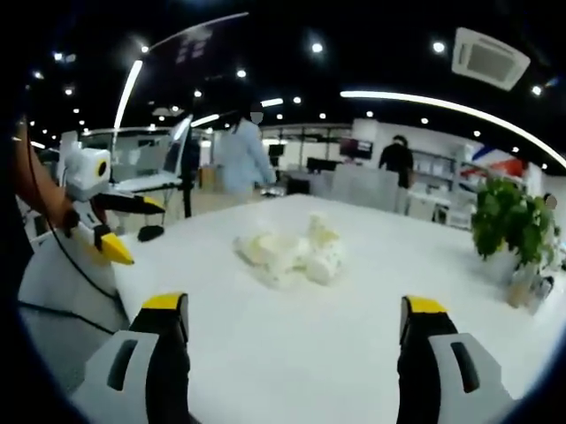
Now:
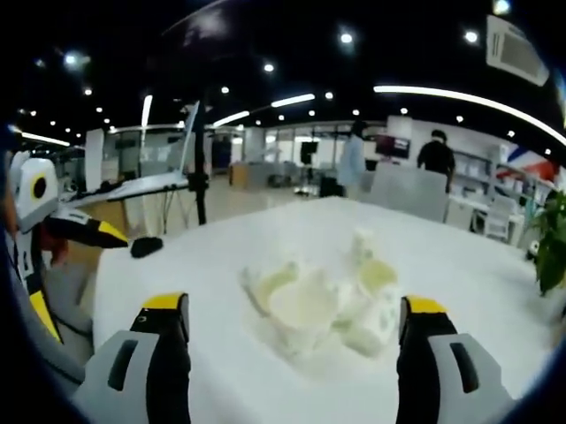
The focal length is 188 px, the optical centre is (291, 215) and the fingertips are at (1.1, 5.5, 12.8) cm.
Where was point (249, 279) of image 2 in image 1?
[240, 245]
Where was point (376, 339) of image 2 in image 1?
[325, 273]
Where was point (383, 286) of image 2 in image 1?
[328, 241]
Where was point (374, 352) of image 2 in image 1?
[326, 283]
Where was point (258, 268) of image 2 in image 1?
[246, 238]
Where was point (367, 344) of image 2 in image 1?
[320, 277]
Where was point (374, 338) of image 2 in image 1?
[324, 272]
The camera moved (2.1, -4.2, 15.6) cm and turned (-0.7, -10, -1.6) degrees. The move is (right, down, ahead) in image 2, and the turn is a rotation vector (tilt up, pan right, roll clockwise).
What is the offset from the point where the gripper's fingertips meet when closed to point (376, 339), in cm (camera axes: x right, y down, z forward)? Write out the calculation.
Match in image 1: (325, 273)
Lens distortion: too large to triangulate
Estimated depth ≈ 16.2 cm
Right of the camera ≈ 9.5 cm
Down from the camera ≈ 14.1 cm
From the fingertips = (right, down, depth) - fingertips = (9.5, 14.1, 16.2) - (1.1, 5.5, 12.8) = (8.4, 8.6, 3.4) cm
Between the fingers? no
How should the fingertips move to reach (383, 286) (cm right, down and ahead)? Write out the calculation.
Match in image 1: (328, 241)
Lens distortion: too large to triangulate
Estimated depth ≈ 23.0 cm
Right of the camera ≈ 12.9 cm
Down from the camera ≈ 10.2 cm
From the fingertips = (right, down, depth) - fingertips = (12.9, 10.2, 23.0) - (1.1, 5.5, 12.8) = (11.8, 4.7, 10.2) cm
Between the fingers? no
